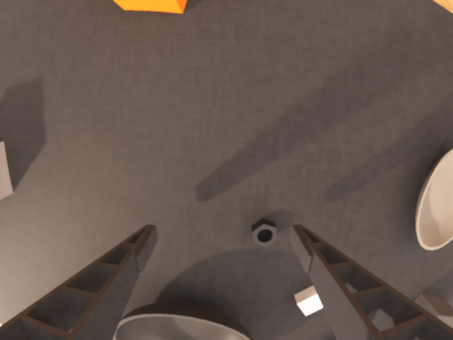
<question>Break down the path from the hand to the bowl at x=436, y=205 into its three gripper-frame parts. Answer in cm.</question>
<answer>19.1 to the right, 0.3 up, 1.1 forward</answer>
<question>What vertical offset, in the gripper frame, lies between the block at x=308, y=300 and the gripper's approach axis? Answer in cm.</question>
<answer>7.3 down</answer>
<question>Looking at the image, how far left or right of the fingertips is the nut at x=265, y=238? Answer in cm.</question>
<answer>2.9 to the right</answer>
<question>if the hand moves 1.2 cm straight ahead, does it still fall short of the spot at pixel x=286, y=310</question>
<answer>yes</answer>
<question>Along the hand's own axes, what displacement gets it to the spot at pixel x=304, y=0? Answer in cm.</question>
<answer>5.1 to the right, 14.7 up, 1.3 forward</answer>
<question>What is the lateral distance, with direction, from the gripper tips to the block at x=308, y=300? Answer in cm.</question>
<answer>6.8 to the right</answer>
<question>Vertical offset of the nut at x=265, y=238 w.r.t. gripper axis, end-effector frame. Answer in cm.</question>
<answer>1.2 down</answer>
